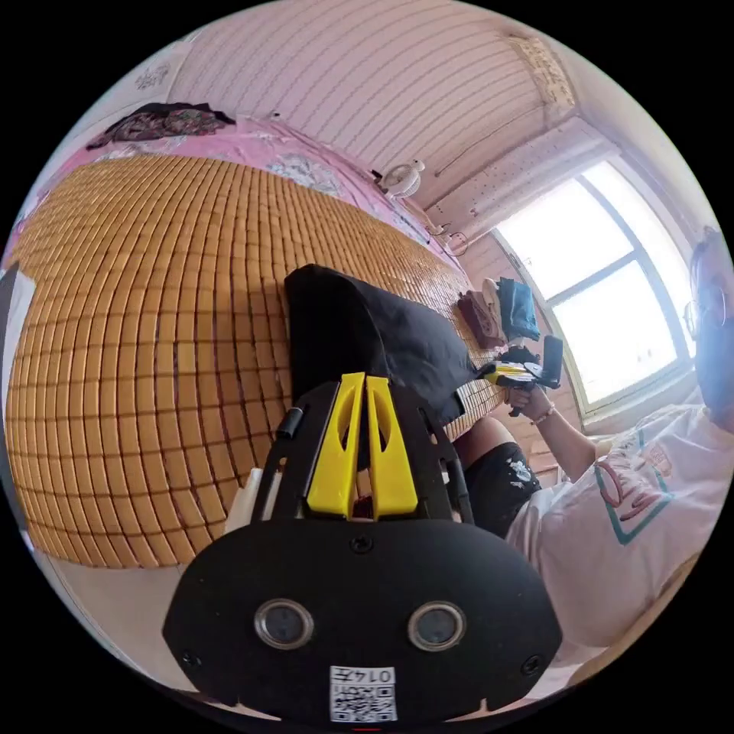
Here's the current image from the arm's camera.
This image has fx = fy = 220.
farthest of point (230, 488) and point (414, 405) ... Point (230, 488).
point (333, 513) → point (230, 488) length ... 0.20 m.
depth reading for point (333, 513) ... 0.06 m.
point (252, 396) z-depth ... 0.23 m.
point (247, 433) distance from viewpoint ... 0.21 m.
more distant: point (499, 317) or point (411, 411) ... Point (499, 317).
